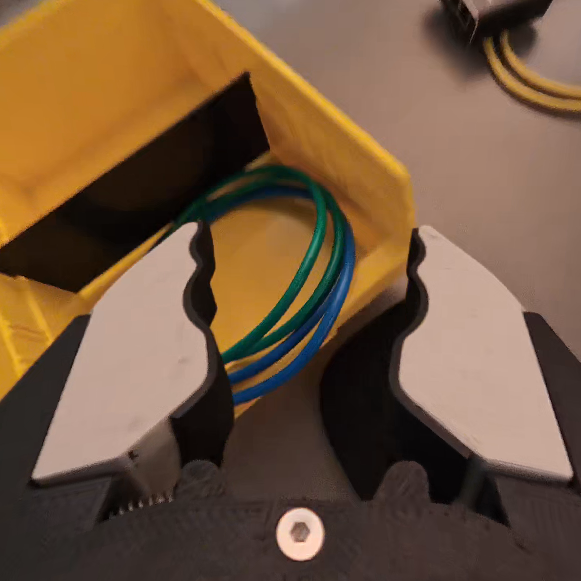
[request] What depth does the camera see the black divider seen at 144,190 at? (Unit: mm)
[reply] 269 mm
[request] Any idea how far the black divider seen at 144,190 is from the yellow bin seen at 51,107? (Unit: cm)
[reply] 13.7 cm
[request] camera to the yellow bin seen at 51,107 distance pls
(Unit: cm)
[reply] 32.3 cm
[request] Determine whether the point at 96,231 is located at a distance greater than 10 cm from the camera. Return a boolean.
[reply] true
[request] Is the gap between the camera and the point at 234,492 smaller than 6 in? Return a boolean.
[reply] false
